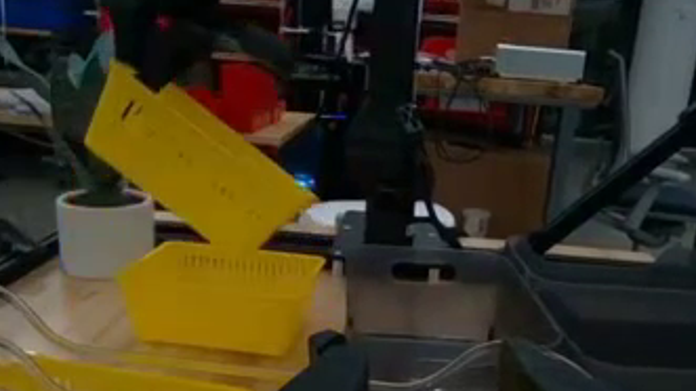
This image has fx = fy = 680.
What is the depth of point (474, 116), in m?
2.765
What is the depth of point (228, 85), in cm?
240.2
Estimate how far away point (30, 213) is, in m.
3.466
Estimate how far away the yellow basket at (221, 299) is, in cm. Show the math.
Actual span ≈ 15.4 cm
Edge pixels: (121, 286), (309, 307)
Apparent span = √((309 - 121)² + (307 - 286)²) = 189 px
Depth = focal length · actual span / apparent span = 680 · 15.4 / 189 = 55.4 cm
